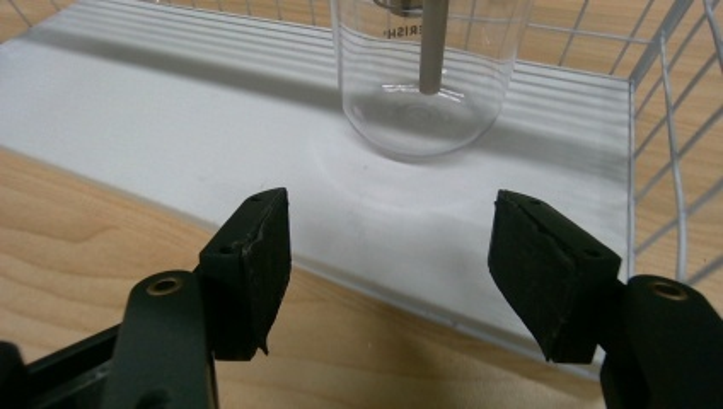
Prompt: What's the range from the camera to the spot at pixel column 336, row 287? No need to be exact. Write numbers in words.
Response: one hundred forty-eight millimetres

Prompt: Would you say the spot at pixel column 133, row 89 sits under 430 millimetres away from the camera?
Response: yes

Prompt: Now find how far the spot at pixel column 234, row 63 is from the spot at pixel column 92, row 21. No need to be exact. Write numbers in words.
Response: one hundred thirty-nine millimetres

